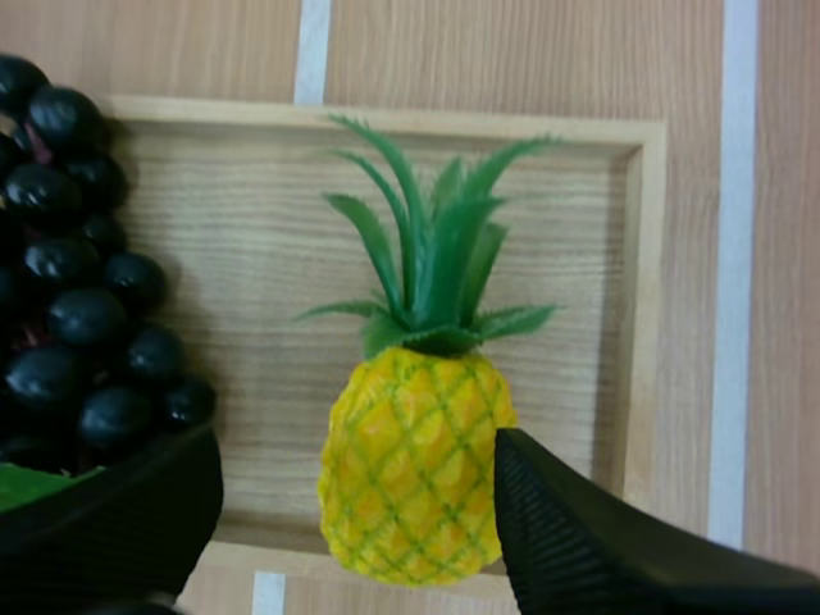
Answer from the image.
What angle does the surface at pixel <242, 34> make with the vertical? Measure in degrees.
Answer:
approx. 90°
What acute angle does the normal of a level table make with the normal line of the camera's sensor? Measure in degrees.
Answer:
approx. 6°
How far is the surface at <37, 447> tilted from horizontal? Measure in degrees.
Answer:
approx. 39°
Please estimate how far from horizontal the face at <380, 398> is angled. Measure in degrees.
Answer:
approx. 31°
